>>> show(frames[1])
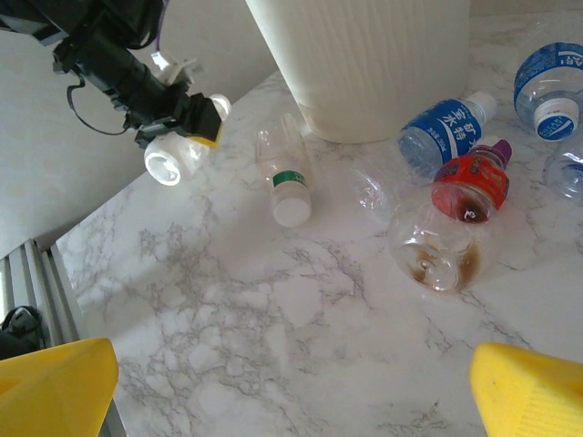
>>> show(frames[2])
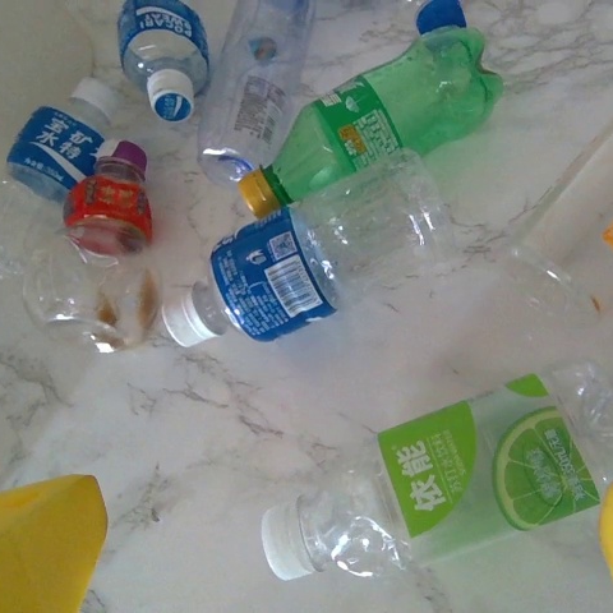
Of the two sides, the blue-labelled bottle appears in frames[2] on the left.
